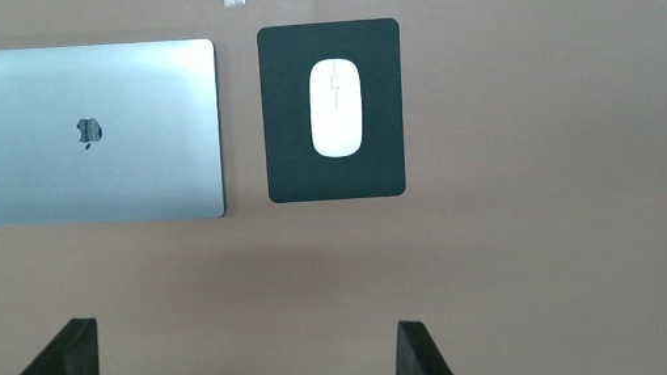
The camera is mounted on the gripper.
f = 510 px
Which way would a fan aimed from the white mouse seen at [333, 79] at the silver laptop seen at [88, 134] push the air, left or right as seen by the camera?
Left
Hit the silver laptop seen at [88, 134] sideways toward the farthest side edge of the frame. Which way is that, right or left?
Right
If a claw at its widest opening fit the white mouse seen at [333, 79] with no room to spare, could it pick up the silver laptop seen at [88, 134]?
No
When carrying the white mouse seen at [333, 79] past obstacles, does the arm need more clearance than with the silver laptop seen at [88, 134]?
No
